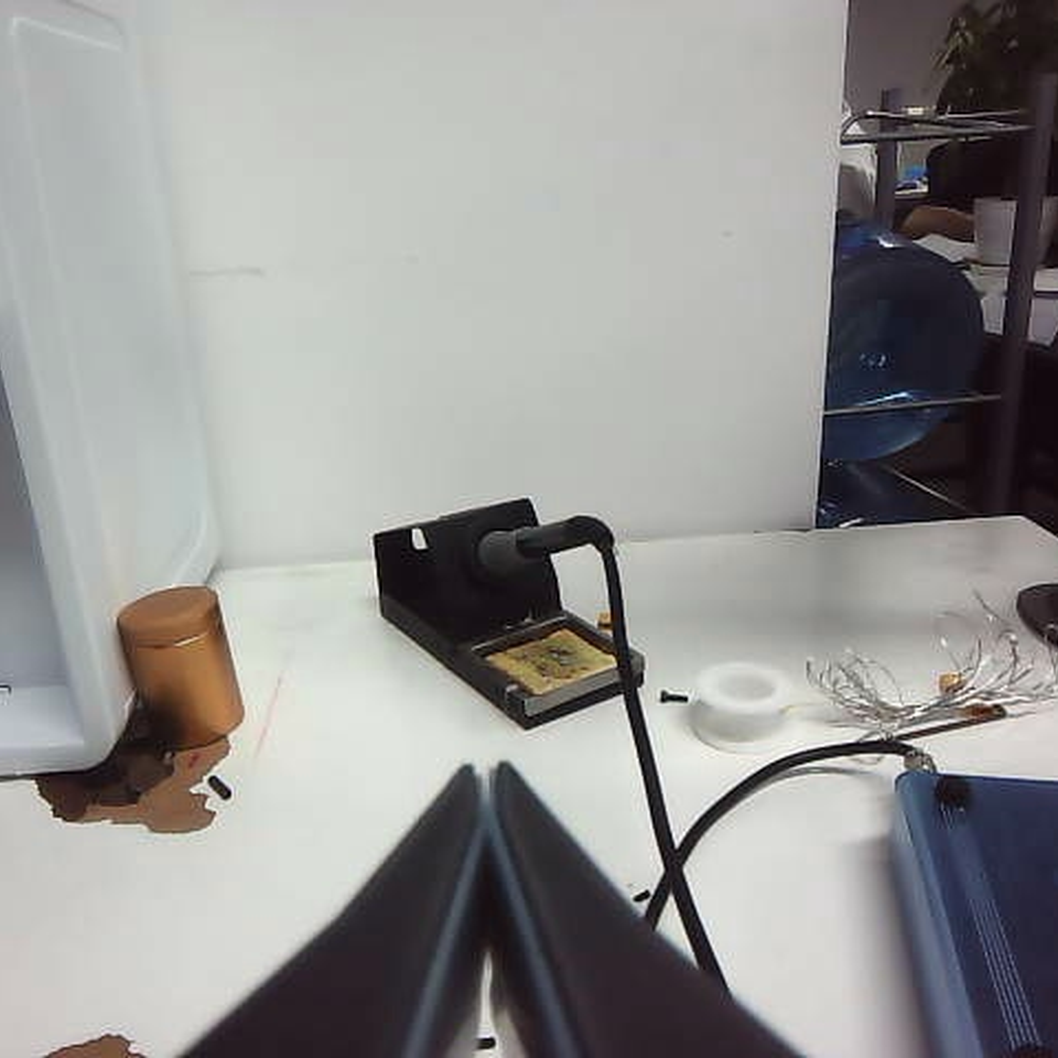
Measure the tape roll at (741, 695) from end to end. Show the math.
Real size ~ 4.1 cm
Edges: (694, 697), (783, 714)
Apparent size = sqrt((783 - 694)**2 + (714 - 697)**2) = 91 px
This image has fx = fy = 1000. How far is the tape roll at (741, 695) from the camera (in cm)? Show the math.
Distance = focal length * real size / apparent size = 1000 * 4.1 / 91 = 45.1 cm
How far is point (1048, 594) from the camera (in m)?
0.580
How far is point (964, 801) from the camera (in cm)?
36.8
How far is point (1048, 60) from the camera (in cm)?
151.9
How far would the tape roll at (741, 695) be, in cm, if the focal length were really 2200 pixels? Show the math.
Distance = focal length * real size / apparent size = 2200 * 4.1 / 91 = 99.1 cm
